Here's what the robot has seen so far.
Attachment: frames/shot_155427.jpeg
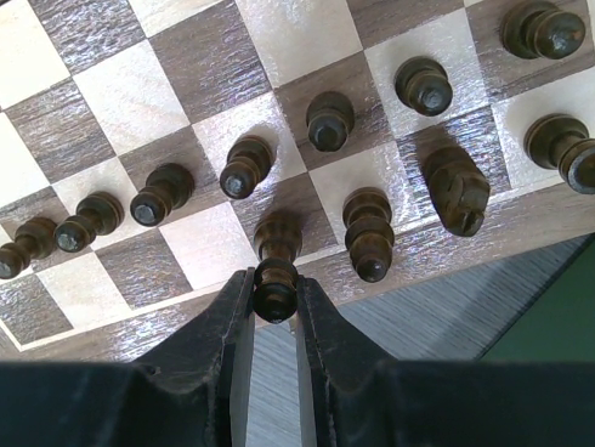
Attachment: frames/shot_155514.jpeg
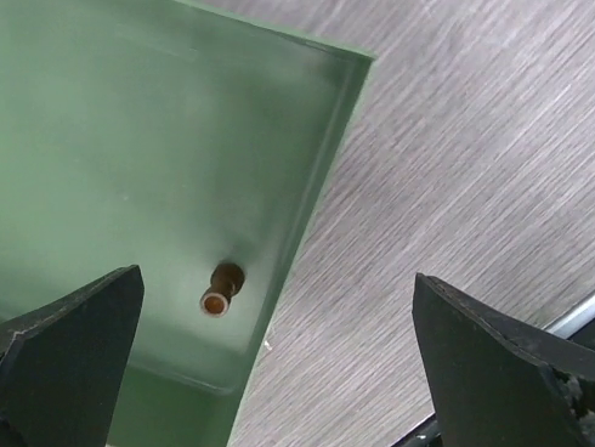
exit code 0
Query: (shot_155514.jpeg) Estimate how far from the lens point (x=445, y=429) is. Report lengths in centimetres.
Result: Around 12.0 cm.
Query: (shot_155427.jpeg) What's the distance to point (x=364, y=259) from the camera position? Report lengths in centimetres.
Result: It's 12.9 cm away.
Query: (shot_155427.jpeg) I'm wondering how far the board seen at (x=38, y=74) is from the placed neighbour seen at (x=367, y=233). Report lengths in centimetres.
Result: Looks like 12.1 cm.
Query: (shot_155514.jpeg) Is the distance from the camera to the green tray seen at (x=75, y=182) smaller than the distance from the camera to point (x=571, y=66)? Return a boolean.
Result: False
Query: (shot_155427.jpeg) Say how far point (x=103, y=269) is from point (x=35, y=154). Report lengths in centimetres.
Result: Estimated: 5.0 cm.
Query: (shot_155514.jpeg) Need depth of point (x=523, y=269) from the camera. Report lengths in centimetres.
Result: About 23.4 cm from the camera.
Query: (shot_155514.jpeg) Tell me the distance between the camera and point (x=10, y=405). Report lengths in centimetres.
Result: Maybe 7.7 cm.
